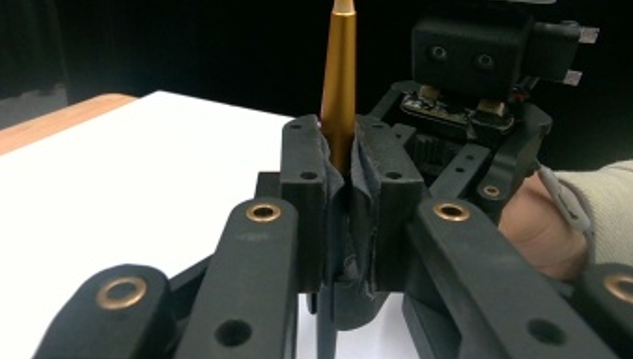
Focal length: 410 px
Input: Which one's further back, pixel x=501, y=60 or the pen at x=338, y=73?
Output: pixel x=501, y=60
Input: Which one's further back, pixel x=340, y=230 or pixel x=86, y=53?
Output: pixel x=86, y=53
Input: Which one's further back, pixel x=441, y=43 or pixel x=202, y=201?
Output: pixel x=202, y=201
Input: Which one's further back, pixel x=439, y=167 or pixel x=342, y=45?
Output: pixel x=439, y=167
